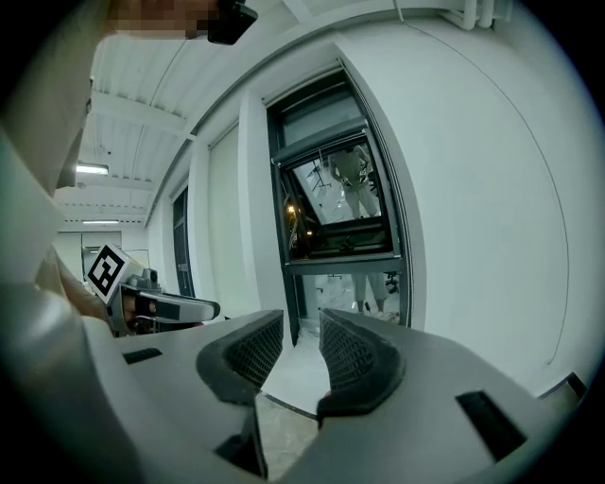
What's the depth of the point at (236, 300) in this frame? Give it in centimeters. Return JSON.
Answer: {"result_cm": 116.3}
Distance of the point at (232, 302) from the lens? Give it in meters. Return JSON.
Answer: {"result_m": 1.203}
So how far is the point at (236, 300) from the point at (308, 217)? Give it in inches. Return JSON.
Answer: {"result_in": 40.2}
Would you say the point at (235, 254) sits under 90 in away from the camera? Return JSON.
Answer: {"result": true}
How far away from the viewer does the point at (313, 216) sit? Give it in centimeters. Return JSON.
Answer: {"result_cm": 148.8}
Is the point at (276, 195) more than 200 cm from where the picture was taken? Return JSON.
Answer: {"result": false}
